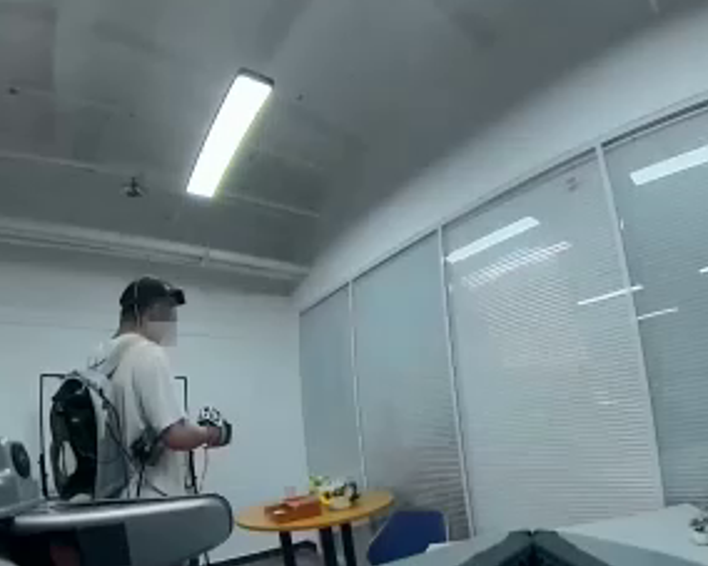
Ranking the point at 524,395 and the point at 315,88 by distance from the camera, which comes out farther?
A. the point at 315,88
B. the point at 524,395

A

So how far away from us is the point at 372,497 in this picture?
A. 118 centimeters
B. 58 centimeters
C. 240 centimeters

C

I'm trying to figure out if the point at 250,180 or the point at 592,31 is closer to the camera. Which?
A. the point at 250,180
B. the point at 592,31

B

